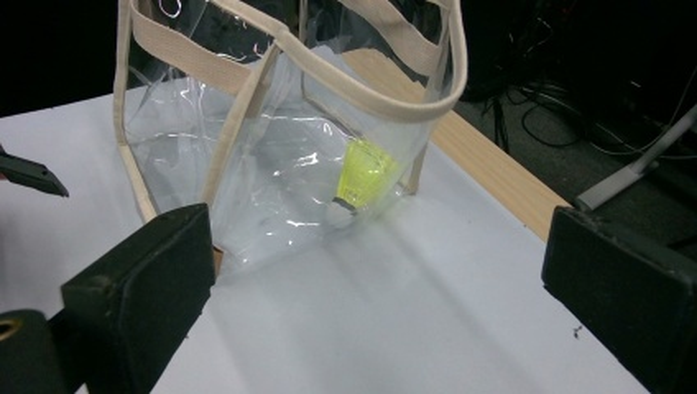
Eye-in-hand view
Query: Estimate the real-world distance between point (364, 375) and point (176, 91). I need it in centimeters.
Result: 36.2 centimeters
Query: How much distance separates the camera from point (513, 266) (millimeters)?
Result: 336 millimeters
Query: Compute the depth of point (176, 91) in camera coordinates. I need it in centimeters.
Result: 41.2 centimeters
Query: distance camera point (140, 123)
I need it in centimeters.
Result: 37.9 centimeters
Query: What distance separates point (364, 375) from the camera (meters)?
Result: 0.264 meters
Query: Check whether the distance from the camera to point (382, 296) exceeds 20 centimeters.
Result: yes
